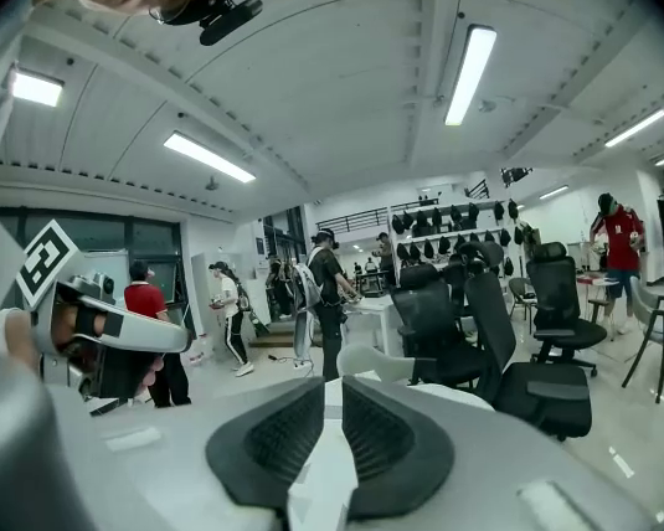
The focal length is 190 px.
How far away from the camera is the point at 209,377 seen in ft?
6.739

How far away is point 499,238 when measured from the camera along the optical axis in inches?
86.17

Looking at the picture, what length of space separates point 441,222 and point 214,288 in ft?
11.861

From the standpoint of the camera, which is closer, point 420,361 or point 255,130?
point 420,361

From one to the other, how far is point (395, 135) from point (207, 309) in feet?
12.758

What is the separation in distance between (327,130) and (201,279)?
9.449ft

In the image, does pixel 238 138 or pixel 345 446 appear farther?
pixel 238 138

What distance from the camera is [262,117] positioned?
1.678 metres

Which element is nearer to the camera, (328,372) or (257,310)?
(328,372)

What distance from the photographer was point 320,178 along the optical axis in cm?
328.2

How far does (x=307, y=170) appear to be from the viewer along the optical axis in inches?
116.08

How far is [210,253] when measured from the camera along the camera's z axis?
2796 millimetres

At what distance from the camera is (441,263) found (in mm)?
2440

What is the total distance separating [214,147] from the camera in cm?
188.4

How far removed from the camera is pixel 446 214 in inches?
97.88

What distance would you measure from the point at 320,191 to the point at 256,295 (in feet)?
8.154

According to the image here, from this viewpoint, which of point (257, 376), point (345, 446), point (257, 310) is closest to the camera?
point (345, 446)

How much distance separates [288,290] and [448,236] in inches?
129.86

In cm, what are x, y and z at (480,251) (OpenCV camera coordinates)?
(63.9, -7.3, 68.4)

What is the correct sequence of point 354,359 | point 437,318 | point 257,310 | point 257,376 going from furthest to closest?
point 257,310 → point 257,376 → point 437,318 → point 354,359

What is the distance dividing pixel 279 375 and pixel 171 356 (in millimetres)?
1281

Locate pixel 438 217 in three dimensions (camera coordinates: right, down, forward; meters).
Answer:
(1.482, -0.689, 2.398)

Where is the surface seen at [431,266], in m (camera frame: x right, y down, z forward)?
(0.869, -0.006, 1.532)
